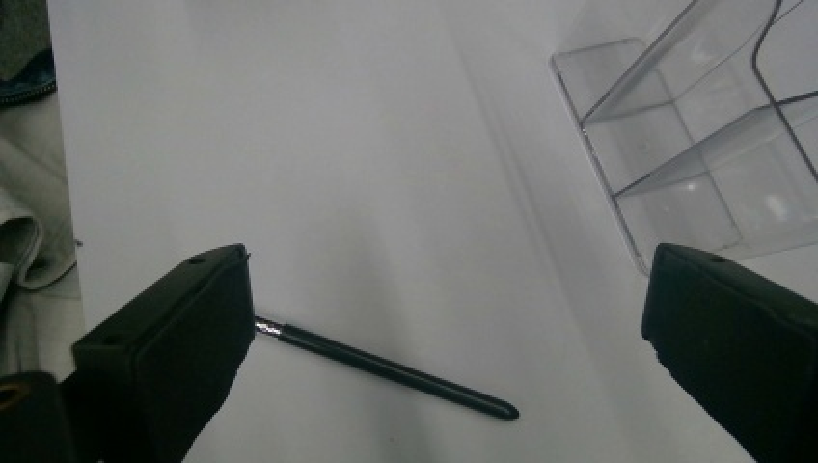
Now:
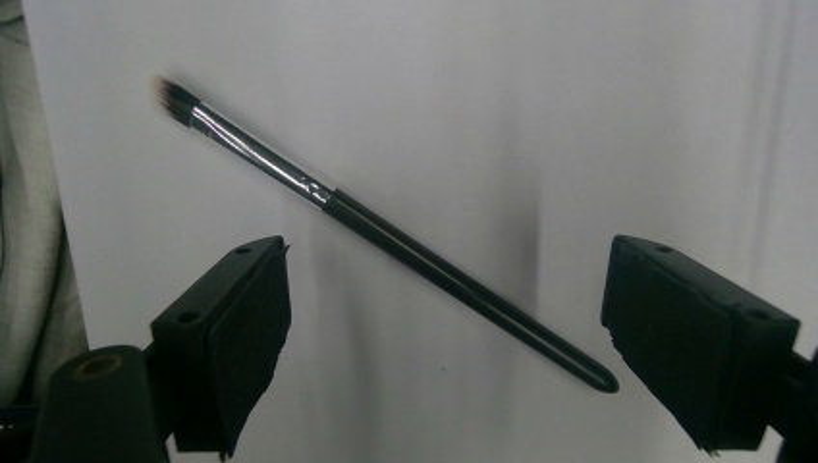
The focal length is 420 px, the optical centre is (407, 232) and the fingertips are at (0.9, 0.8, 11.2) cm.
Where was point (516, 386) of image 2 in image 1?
[445, 436]
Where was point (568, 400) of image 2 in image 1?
[488, 436]
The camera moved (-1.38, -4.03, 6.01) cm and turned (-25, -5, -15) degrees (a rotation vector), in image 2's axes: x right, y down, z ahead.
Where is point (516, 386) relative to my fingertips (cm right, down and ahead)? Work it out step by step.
In image 1: (445, 436)
Lens distortion: small
With the camera's turn undone = (445, 436) rotated by (25, 5, 15) degrees = (450, 248)
Shift in y = 248 - 386 = -138 px
Pixels from centre = 248 - 232 = 16 px
Depth = (focal length * move down - pixels from centre * move ahead) / shift = (420 * (-4.03) - 16 * 6.01) / (-138) = (-1692.6 - 96.16) / (-138) = -1788.76 / (-138) = 13.0 cm
Right of the camera = (x - centre x) * depth / focal length = (516 - 407) * 13.0 / 420 = 3.4 cm
Down from the camera = (y - centre y) * depth / focal length = (386 - 232) * 13.0 / 420 = 4.8 cm
Offset = (right, down, depth) - fingertips = (3.4, 4.8, 13.0) - (0.9, 0.8, 11.2) = (2.5, 4.0, 1.8) cm
If I closed now, would that point be between the fingertips? no
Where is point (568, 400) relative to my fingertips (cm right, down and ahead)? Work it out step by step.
In image 1: (488, 436)
Lens distortion: small
With the camera's turn undone = (488, 436) rotated by (25, 5, 15) degrees = (488, 259)
Shift in y = 259 - 400 = -141 px
Pixels from centre = 259 - 232 = 27 px
Depth = (focal length * move down - pixels from centre * move ahead) / shift = (420 * (-4.03) - 27 * 6.01) / (-141) = (-1692.6 - 162.27) / (-141) = -1854.87 / (-141) = 13.2 cm
Right of the camera = (x - centre x) * depth / focal length = (568 - 407) * 13.2 / 420 = 5.1 cm
Down from the camera = (y - centre y) * depth / focal length = (400 - 232) * 13.2 / 420 = 5.3 cm
Offset = (right, down, depth) - fingertips = (5.1, 5.3, 13.2) - (0.9, 0.8, 11.2) = (4.2, 4.5, 2.0) cm
If I closed now, would that point be between the fingertips? no
